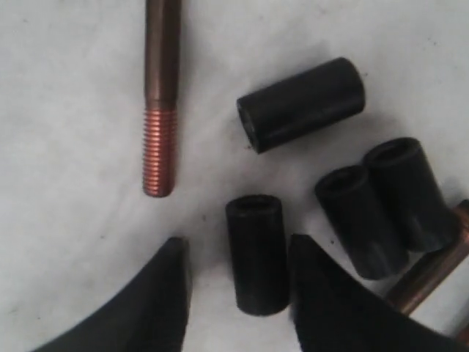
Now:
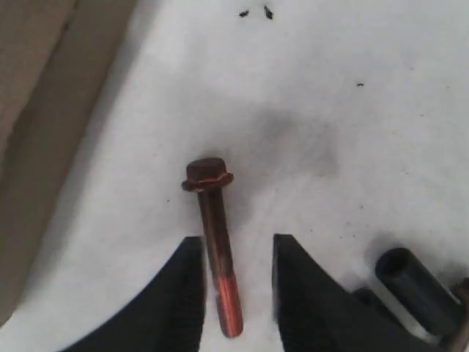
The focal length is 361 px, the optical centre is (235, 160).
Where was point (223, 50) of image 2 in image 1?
out of view
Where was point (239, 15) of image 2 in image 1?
out of view
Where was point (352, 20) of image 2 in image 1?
out of view
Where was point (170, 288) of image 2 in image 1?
on the gripper
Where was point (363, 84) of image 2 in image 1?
out of view
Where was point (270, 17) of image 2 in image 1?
out of view
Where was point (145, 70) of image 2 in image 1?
out of view
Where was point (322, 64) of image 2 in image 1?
out of view
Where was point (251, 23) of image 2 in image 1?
out of view
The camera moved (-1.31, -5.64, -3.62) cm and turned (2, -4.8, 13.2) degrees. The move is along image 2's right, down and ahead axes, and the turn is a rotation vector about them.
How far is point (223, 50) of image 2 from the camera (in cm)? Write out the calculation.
Match in image 1: out of view, so can't triangulate
Estimated depth ≈ 13.9 cm
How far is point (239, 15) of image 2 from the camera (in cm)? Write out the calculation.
Match in image 1: out of view, so can't triangulate
Estimated depth ≈ 13.9 cm
